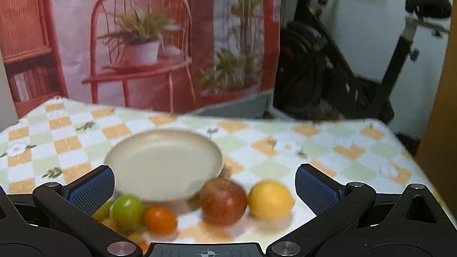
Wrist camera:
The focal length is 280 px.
width of the red apple at pixel [222, 201] in scene: 61 mm
deeper of the green fruit at pixel [127, 210] and the beige plate at pixel [163, 164]: The beige plate
lens-to-small orange mandarin at pixel [161, 220] distance: 331 mm
